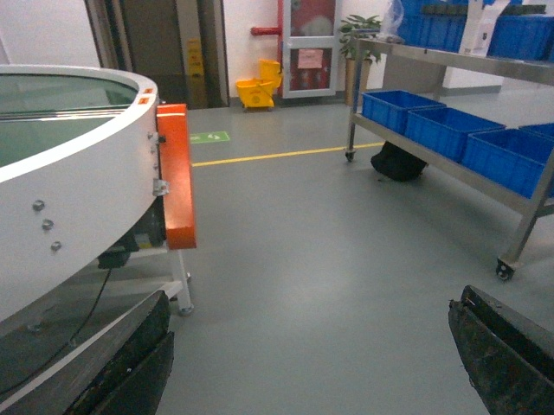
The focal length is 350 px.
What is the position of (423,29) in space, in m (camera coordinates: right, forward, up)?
(0.804, 2.013, 1.087)

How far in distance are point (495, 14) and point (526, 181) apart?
2.644 feet

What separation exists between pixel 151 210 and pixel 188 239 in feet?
0.43

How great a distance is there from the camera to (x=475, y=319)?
0.300ft

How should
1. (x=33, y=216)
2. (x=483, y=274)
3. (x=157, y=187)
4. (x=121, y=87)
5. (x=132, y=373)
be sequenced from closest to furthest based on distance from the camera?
(x=132, y=373), (x=33, y=216), (x=157, y=187), (x=121, y=87), (x=483, y=274)

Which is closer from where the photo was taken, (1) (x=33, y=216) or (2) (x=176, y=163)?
(1) (x=33, y=216)

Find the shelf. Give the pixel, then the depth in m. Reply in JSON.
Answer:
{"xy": [454, 60], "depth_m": 1.716}

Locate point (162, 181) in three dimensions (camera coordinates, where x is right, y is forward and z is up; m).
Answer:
(-0.342, 0.979, 0.098)

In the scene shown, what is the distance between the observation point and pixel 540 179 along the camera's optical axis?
1.38m

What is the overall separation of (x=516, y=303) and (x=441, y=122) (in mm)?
1242

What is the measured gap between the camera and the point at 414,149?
206.8 cm

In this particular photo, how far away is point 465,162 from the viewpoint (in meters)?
1.77

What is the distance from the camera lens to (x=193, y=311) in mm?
1471

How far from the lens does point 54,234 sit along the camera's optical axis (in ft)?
2.12

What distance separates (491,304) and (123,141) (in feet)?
2.77

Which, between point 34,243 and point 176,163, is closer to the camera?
point 34,243

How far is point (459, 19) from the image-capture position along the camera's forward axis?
1.77m

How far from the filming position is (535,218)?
4.751 feet
